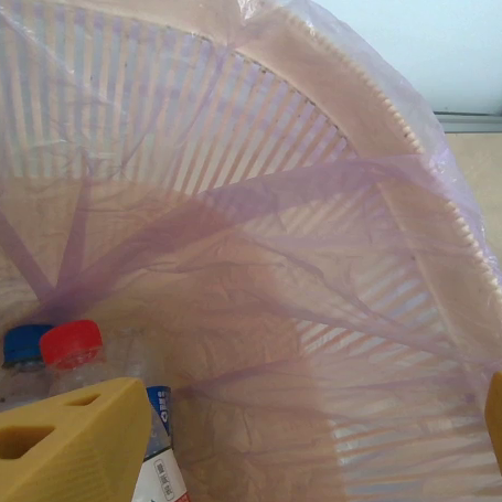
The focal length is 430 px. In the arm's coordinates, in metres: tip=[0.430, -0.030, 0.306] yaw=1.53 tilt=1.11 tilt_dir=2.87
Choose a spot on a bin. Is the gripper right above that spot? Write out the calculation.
Bin: at (425, 150)
Going straight down, the gripper lands at: (171, 473)
Gap right in the picture: about 0.030 m
Gap up in the picture: about 0.072 m
Picture right, in the arm's axes = (cos(yaw), sin(yaw)) = (cos(1.53), sin(1.53)) = (0.041, 0.999)
Picture up, in the arm's axes = (-sin(yaw), cos(yaw)) = (-0.999, 0.041)
Move = gap right * picture right + gap up * picture up = 0.030 * (0.041, 0.999) + 0.072 * (-0.999, 0.041) = (-0.071, 0.033) m
Goal = tip + move = (0.430, -0.030) + (-0.071, 0.033) = (0.359, 0.003) m
Distance to move = sqrt((-0.071)^2 + 0.033^2) = 0.078 m
Lined up (within 0.02 m)? 0.078 >= 0.02, so no
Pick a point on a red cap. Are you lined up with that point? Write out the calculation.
Red cap: at (70, 341)
Going straight down, the gripper lands at: (171, 473)
Gap right in the picture: about -0.070 m
Gap up in the picture: about 0.065 m
Picture right, in the arm's axes = (cos(yaw), sin(yaw)) = (cos(1.53), sin(1.53)) = (0.041, 0.999)
Picture up, in the arm's axes = (-sin(yaw), cos(yaw)) = (-0.999, 0.041)
Move = gap right * picture right + gap up * picture up = -0.070 * (0.041, 0.999) + 0.065 * (-0.999, 0.041) = (-0.068, -0.067) m
Goal = tip + move = (0.430, -0.030) + (-0.068, -0.067) = (0.362, -0.097) m
Distance to move = sqrt((-0.068)^2 + (-0.067)^2) = 0.095 m
Lined up (within 0.02 m)? 0.095 >= 0.02, so no
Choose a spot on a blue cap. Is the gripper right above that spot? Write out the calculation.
Blue cap: at (22, 343)
Going straight down, the gripper lands at: (171, 473)
Gap right in the picture: about -0.099 m
Gap up in the picture: about 0.072 m
Picture right, in the arm's axes = (cos(yaw), sin(yaw)) = (cos(1.53), sin(1.53)) = (0.041, 0.999)
Picture up, in the arm's axes = (-sin(yaw), cos(yaw)) = (-0.999, 0.041)
Move = gap right * picture right + gap up * picture up = -0.099 * (0.041, 0.999) + 0.072 * (-0.999, 0.041) = (-0.076, -0.096) m
Goal = tip + move = (0.430, -0.030) + (-0.076, -0.096) = (0.354, -0.126) m
Distance to move = sqrt((-0.076)^2 + (-0.096)^2) = 0.122 m
Lined up (within 0.02 m)? 0.122 >= 0.02, so no
